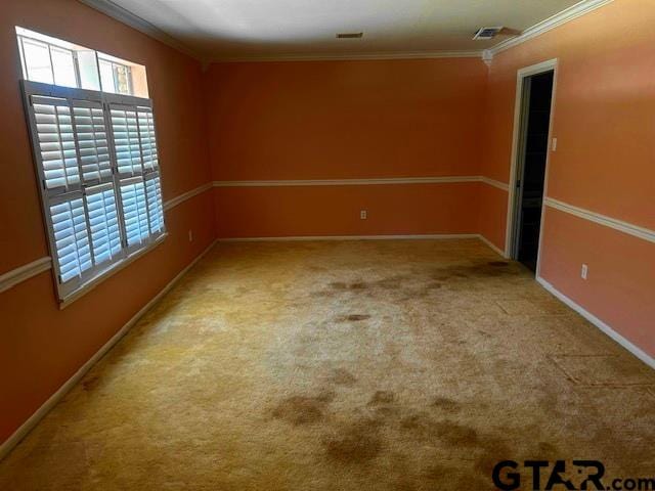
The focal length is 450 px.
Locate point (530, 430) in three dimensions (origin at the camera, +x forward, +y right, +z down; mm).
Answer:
(2178, 988, 898)

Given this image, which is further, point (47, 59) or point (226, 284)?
point (226, 284)

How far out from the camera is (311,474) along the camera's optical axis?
193 cm

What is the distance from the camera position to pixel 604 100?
3.18 metres

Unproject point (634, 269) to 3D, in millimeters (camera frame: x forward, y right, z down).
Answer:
(2904, 1988, 156)

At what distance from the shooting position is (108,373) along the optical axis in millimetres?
2777

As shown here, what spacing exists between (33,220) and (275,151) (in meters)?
3.79

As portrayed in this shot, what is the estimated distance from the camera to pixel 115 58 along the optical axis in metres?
3.30

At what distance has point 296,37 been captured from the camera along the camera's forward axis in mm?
4473

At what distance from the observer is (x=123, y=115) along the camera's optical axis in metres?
3.30

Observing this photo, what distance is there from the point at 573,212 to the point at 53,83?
3.84 m

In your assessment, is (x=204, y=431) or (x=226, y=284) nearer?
(x=204, y=431)

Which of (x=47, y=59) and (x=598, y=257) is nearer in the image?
(x=47, y=59)

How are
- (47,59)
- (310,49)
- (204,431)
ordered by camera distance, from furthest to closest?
1. (310,49)
2. (47,59)
3. (204,431)

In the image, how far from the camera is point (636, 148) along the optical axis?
2.86m

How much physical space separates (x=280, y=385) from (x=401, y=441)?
806 millimetres

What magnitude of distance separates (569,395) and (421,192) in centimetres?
383

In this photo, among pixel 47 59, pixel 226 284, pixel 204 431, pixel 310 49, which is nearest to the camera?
pixel 204 431

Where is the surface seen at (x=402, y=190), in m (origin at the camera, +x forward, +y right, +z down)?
(5.96, 1.00, -0.73)

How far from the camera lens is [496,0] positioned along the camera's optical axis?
3.23 metres

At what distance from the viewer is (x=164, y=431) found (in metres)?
2.22

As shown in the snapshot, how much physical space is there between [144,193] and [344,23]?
2231 mm

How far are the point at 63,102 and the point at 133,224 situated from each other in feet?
3.61
